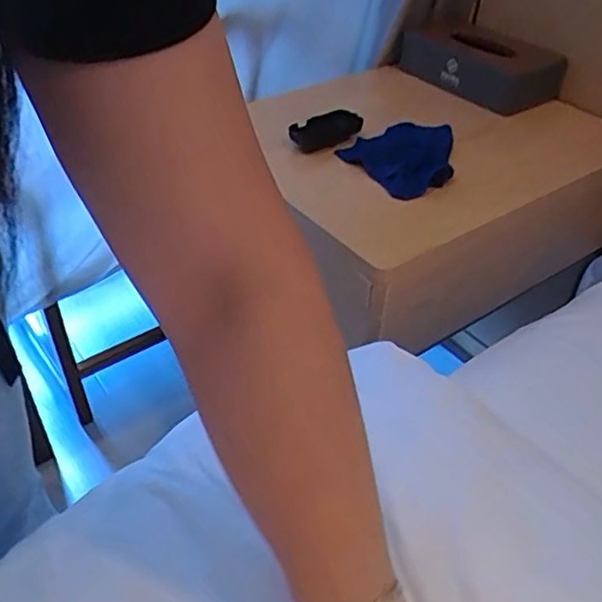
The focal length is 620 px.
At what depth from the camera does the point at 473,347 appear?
1.336 metres

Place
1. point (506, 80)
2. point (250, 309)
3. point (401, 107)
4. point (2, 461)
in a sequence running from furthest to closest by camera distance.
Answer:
point (401, 107) > point (506, 80) > point (2, 461) > point (250, 309)

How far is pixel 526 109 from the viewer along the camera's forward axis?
0.952 m

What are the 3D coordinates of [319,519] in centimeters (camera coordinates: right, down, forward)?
(0.9, 10.6, 29.9)

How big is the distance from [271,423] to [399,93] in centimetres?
90.9

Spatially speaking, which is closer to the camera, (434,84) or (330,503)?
(330,503)

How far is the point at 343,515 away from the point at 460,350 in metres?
1.115

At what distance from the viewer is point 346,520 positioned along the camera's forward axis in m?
0.303

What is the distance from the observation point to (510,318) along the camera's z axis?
1.237 m

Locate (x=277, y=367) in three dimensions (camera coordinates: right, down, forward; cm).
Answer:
(-1.1, 3.1, 29.1)

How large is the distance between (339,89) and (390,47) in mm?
115

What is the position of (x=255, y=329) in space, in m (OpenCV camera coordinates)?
(-0.021, 0.013, 0.288)

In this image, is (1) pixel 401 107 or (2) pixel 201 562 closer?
(2) pixel 201 562

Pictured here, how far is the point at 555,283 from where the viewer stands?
1.112m

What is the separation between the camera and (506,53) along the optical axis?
37.74 inches

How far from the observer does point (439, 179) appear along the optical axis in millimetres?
808

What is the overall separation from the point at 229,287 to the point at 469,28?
3.062 ft

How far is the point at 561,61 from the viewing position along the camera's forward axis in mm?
1018

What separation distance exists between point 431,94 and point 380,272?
0.495 m

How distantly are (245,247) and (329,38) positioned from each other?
914 millimetres

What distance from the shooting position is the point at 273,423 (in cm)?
29.5

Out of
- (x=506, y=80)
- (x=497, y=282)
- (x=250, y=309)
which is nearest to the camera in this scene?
(x=250, y=309)

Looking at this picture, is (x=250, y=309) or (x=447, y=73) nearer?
(x=250, y=309)
